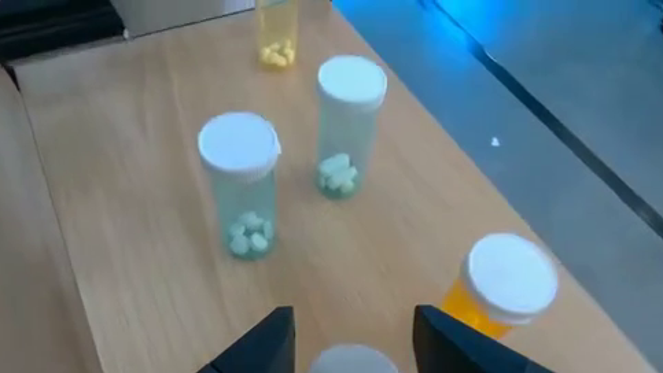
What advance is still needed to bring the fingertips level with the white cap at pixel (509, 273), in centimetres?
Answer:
2 centimetres from the fingertips.
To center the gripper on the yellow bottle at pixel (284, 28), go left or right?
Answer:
Left, I think.
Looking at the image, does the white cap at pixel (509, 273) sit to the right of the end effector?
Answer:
Yes
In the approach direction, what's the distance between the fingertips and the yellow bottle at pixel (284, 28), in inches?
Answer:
That'd be 7 inches.
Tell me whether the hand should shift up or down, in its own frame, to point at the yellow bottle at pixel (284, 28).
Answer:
It's up in the gripper's frame.
